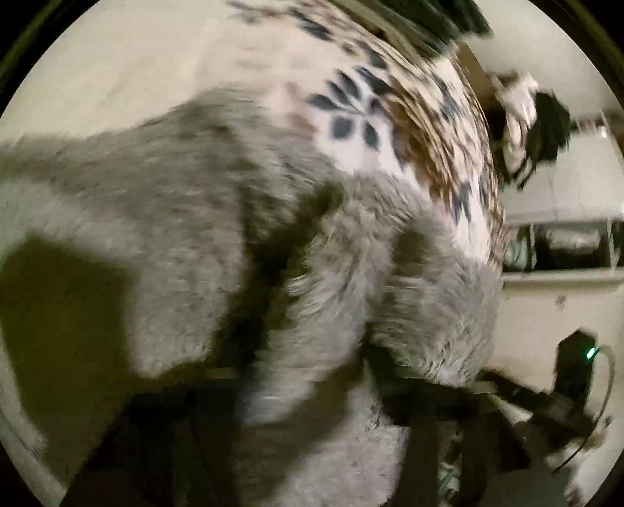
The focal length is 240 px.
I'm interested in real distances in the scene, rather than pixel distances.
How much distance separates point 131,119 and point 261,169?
0.283ft

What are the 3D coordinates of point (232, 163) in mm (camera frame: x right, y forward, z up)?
(-39, 104, 49)

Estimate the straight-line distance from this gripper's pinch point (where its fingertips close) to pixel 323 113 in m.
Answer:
0.151

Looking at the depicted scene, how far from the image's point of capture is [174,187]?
3.64 inches

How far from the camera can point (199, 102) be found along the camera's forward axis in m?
0.095

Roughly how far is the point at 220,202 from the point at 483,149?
0.589 m

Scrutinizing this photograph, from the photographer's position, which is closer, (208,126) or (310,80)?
(208,126)

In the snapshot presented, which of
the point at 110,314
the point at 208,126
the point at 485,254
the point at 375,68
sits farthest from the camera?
the point at 485,254

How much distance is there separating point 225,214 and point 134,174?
0.165 ft

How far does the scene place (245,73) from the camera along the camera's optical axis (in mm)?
117

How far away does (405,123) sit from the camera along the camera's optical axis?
0.703 ft

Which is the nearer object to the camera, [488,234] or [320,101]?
[320,101]

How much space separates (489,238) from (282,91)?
0.440 meters

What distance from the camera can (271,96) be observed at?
130 mm

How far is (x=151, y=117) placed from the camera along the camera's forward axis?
0.290ft

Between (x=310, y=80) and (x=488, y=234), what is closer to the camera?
(x=310, y=80)

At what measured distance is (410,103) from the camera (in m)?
0.226

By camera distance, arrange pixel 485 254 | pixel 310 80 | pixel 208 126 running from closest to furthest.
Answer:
pixel 208 126 → pixel 310 80 → pixel 485 254

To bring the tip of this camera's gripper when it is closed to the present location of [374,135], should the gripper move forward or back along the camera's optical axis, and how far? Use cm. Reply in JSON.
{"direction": "forward", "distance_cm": 5.6}

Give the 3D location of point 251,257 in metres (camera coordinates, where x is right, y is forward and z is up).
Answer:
(-0.030, 0.112, 0.004)

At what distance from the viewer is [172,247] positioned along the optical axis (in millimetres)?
92

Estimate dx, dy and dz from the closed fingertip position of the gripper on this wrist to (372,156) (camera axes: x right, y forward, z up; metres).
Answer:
(0.050, 0.054, 0.127)

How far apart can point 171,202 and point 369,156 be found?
156 millimetres

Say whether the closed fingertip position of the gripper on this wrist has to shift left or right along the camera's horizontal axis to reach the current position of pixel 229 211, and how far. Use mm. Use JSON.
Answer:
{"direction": "left", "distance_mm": 39}

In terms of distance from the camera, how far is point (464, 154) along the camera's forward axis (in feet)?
1.038

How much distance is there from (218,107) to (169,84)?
4.5 cm

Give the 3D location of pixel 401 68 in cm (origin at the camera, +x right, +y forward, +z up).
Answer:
(12.3, 23.3, 27.3)
